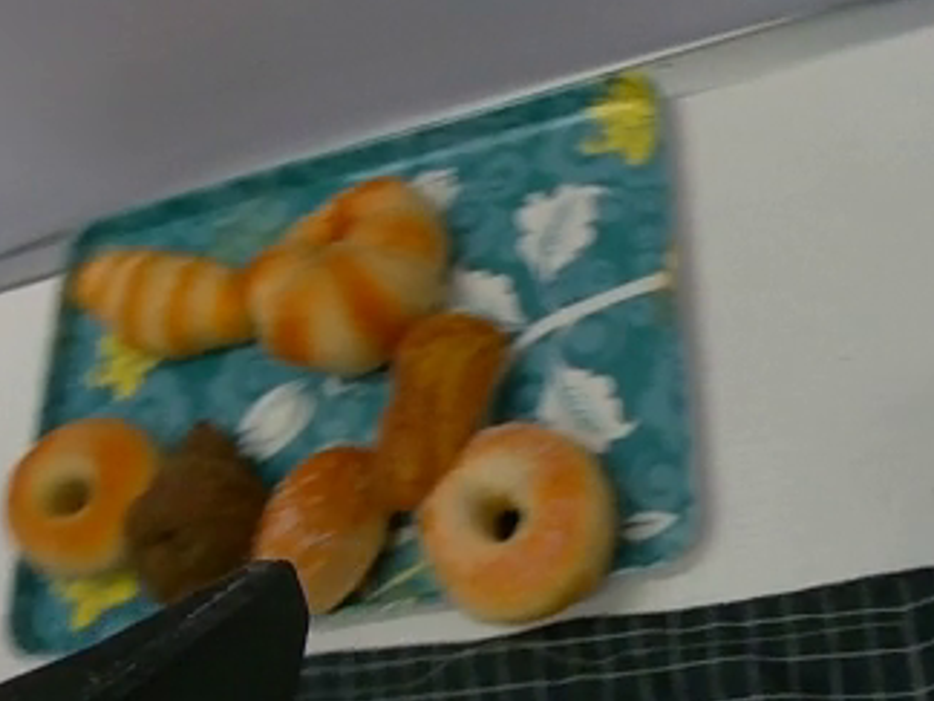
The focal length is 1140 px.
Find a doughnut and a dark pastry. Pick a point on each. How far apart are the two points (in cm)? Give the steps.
Doughnut: at (520, 523), depth ≈ 49.7 cm
Dark pastry: at (191, 523), depth ≈ 52.4 cm
Offset in the image plane ≈ 15.5 cm
Depth offset = 52.4 - 49.7 = 2.7 cm
Straight-line distance = √(offset in the image plane² + depth offset²) = √(15.5² + 2.7²) = 15.7 cm
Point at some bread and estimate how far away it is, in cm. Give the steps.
Location: (165, 301)
Edge pixels: (161, 252), (161, 356)
Span in the image = 356 - 252 = 104 px
Actual span ≈ 5.6 cm
Distance = focal length · actual span / span in the image = 1140 · 5.6 / 104 = 61.4 cm
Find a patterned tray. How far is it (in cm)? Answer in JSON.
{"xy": [552, 186], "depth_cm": 58.5}
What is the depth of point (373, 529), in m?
0.520
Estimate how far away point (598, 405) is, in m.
0.529
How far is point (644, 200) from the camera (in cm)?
56.3
